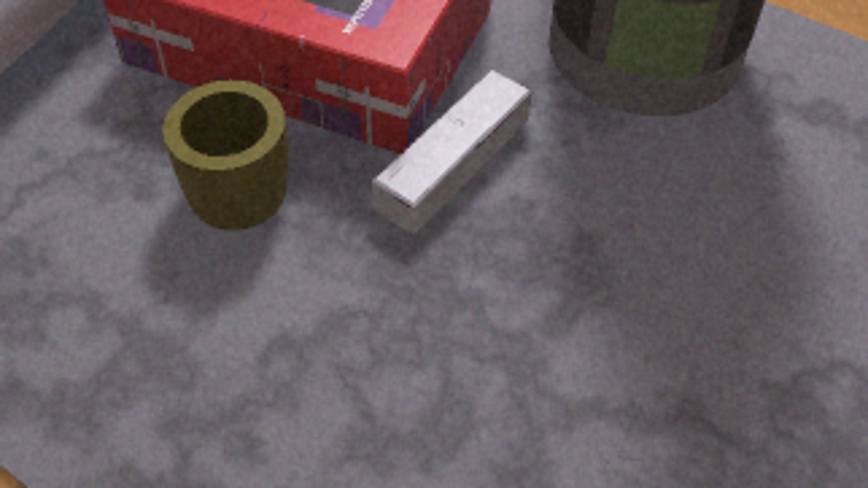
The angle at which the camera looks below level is 54 deg.
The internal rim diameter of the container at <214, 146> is 2.2 cm.
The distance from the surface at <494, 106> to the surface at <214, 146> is 7.7 cm.
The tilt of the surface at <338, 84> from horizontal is 90 deg.
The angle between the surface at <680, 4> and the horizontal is 90 deg.
